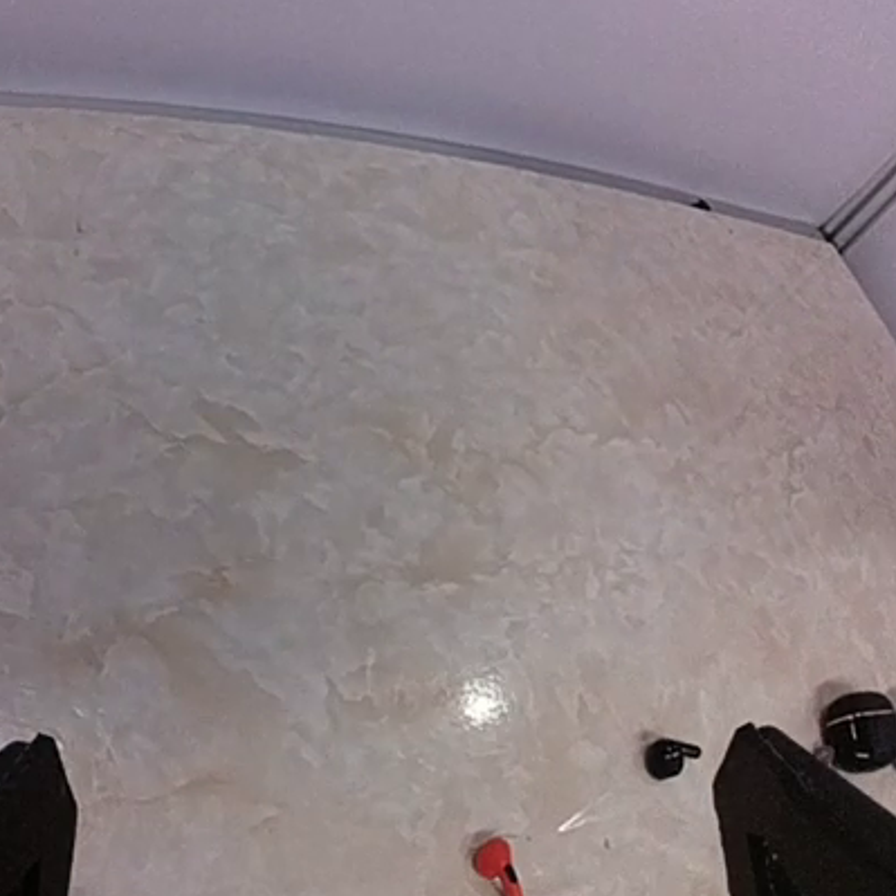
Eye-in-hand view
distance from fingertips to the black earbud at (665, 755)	0.26m
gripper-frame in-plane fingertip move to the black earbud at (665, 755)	right 0.12m and down 0.18m
